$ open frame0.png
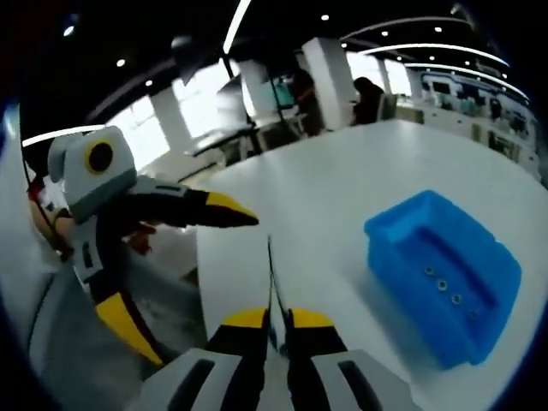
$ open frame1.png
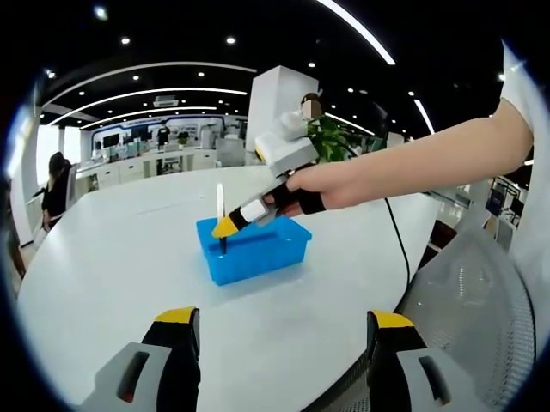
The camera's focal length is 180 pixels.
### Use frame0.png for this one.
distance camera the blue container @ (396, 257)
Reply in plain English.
About 122 mm from the camera.

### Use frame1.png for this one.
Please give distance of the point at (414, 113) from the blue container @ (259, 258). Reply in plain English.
About 4779 mm.

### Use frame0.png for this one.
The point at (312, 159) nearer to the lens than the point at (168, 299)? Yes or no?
No

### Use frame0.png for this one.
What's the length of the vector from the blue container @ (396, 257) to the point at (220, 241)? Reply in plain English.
It comes to 254 mm.

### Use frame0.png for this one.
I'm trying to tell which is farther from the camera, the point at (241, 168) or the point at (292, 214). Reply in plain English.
The point at (241, 168) is the more distant one.

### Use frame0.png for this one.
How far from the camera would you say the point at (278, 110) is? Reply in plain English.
I'd say 1577 mm.

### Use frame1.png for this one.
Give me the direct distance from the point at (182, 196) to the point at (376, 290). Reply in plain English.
Just about 637 mm.

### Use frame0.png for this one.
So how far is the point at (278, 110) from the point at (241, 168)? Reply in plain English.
Estimated: 1340 mm.

